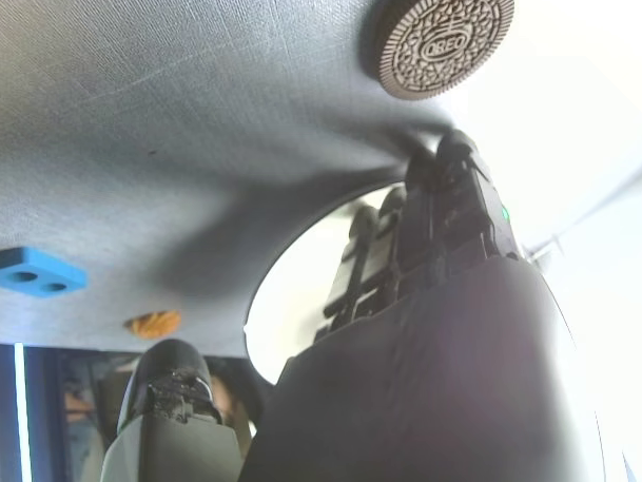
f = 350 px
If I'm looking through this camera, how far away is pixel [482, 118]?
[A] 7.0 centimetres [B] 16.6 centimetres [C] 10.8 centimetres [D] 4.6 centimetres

B

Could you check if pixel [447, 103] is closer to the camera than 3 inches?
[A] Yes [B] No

B

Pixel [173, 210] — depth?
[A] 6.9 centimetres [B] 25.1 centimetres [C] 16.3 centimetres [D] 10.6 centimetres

C

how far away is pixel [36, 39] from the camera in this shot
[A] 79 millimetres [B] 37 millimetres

A

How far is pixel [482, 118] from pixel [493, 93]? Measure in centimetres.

1.6 centimetres.

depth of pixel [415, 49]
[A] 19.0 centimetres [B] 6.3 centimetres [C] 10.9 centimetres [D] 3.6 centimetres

C

